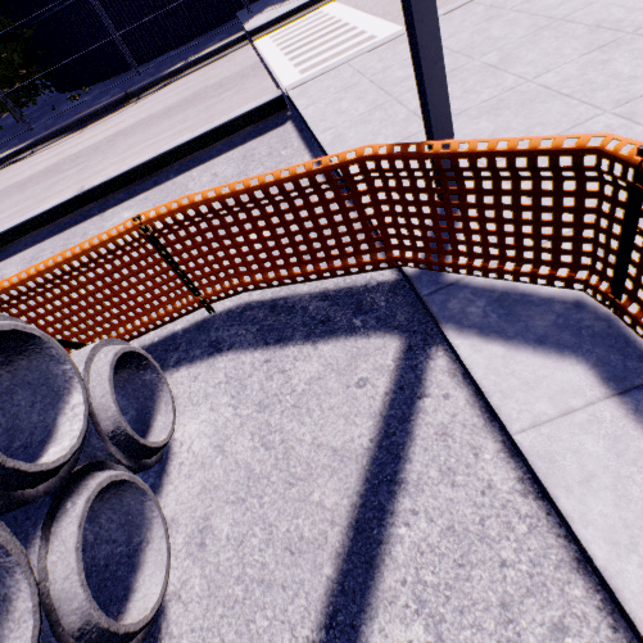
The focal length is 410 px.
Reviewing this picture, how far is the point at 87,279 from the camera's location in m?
3.74

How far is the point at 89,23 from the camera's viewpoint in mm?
16172

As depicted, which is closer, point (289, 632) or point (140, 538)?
point (289, 632)

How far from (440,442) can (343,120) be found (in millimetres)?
4997

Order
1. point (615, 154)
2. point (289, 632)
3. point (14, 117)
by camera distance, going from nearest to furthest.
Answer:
1. point (615, 154)
2. point (289, 632)
3. point (14, 117)

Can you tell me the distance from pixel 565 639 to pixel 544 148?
2384 mm

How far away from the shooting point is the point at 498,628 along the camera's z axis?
81.4 inches

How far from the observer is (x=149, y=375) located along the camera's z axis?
3600 millimetres

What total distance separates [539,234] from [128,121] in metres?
12.8

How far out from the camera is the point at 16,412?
262 cm

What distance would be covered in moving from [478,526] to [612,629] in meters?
0.63

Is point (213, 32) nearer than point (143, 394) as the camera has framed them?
No

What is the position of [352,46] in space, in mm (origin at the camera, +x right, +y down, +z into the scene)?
(691, -6239, 8913)

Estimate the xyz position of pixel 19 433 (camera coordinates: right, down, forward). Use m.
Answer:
(-1.91, 0.70, 2.59)

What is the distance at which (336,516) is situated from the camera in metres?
2.62

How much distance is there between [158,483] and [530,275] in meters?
3.17

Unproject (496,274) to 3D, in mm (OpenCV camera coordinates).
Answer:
(1303, -367, 3102)

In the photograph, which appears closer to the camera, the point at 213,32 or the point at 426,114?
the point at 426,114

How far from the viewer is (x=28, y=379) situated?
258 centimetres

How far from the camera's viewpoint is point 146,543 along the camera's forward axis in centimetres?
285

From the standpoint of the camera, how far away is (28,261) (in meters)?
7.90

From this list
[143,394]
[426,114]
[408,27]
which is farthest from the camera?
[143,394]

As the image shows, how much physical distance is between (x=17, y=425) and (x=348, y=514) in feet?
7.09
